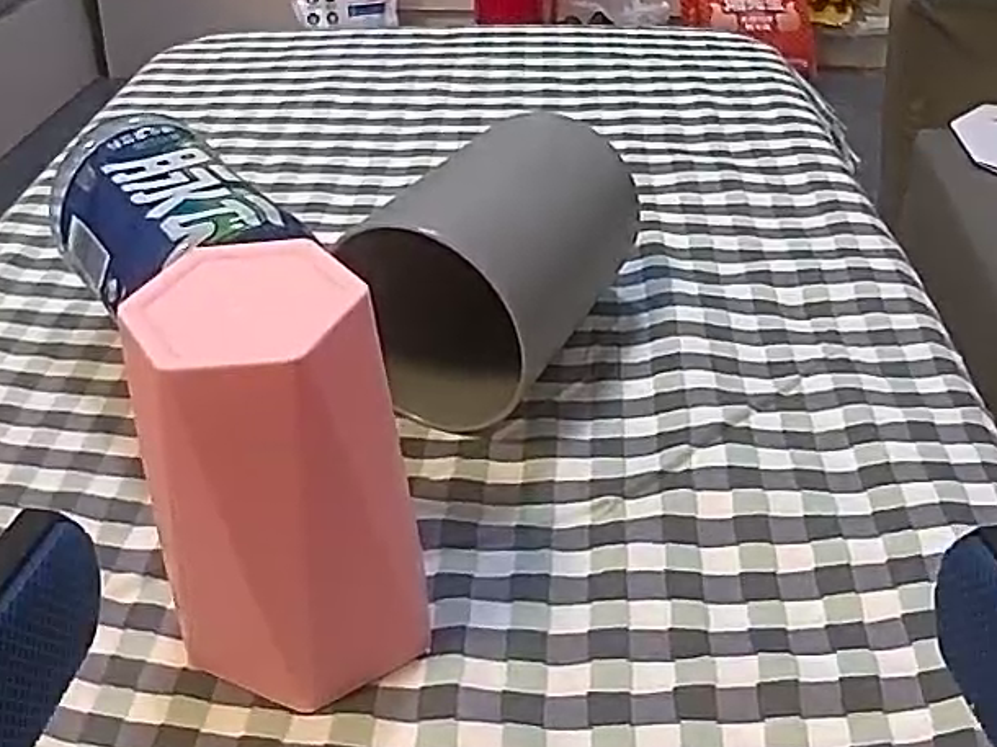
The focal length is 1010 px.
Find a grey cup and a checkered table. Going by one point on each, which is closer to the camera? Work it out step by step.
Grey cup: at (500, 263), depth ≈ 27.7 cm
Checkered table: at (607, 738), depth ≈ 20.8 cm
Depths: 20.8 < 27.7
Closer: checkered table
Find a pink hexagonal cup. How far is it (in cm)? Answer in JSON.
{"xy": [275, 476], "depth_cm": 19.0}
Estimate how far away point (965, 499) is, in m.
0.265
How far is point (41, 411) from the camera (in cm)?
30.9
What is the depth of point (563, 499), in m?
0.279
